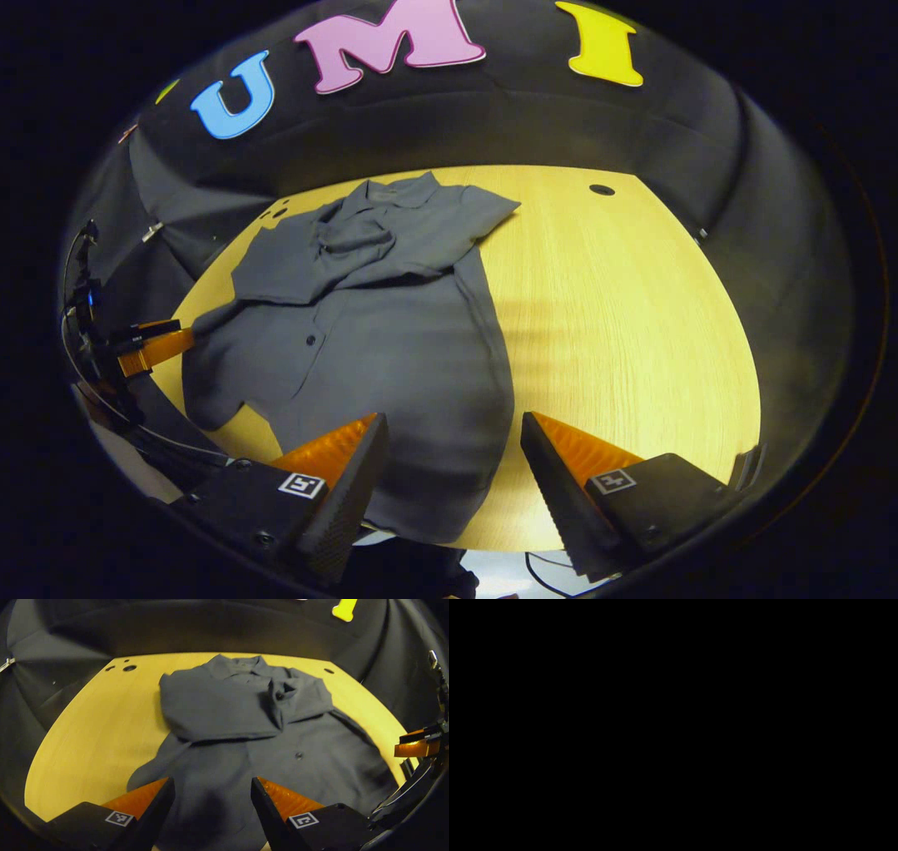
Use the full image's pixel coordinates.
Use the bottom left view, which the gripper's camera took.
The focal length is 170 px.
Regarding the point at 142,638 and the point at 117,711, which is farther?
the point at 142,638

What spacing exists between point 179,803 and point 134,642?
2.044 ft

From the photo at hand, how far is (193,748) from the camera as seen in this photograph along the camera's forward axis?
24.4 centimetres

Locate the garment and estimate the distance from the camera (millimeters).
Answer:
[246,735], 253 millimeters

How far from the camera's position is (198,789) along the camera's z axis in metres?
0.194

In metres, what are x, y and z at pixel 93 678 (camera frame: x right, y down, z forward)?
(-0.448, -0.169, 0.403)

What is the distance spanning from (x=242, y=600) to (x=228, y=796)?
1.996ft

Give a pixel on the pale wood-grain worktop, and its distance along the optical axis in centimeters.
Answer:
(93, 725), 27.0 centimeters

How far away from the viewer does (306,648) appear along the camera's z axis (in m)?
0.609

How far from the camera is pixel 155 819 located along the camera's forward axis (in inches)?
3.13

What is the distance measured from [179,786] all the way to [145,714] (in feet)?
0.661

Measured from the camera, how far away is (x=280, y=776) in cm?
21.7

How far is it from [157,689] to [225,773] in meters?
0.305

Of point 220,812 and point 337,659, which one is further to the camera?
point 337,659

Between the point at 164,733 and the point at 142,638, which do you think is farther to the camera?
the point at 142,638

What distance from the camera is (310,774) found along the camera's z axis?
216mm

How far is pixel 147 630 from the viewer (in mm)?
440

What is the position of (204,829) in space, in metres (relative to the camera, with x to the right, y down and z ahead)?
(-0.021, 0.140, 0.153)

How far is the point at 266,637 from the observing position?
0.544m
